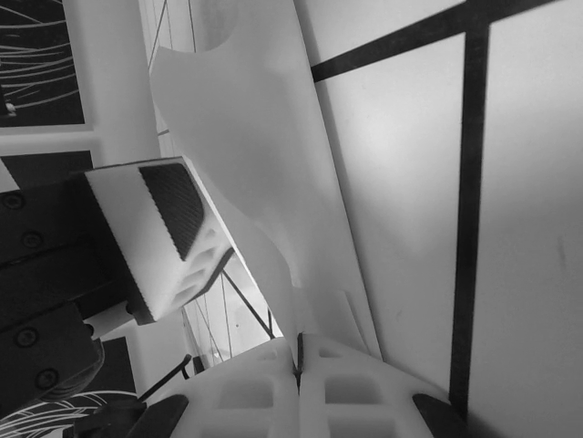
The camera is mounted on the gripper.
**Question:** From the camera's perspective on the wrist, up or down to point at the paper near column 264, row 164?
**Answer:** up

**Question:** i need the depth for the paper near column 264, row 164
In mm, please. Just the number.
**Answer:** 97

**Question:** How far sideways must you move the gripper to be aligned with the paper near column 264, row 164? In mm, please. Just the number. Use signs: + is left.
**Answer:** 9

